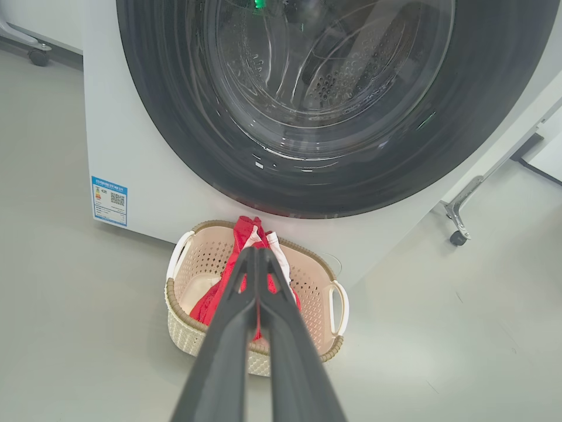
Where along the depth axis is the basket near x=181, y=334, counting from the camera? 0.386 m
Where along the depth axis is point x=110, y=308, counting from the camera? 0.427 m
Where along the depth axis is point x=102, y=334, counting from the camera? 0.399 m
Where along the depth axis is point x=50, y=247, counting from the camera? 0.425 m
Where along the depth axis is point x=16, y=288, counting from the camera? 0.364 m
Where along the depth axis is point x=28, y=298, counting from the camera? 0.367 m
